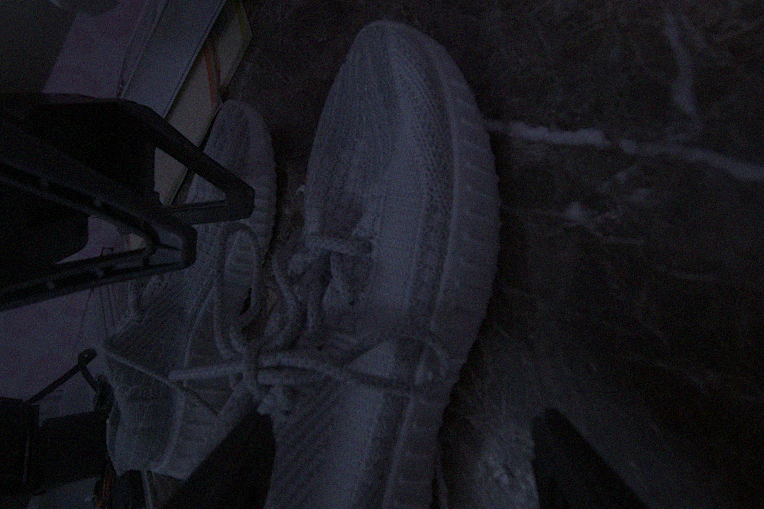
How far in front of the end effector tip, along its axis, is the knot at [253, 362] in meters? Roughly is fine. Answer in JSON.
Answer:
{"estimate_m": 0.03}
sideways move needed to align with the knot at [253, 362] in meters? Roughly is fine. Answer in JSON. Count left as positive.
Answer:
{"left_m": 0.05}
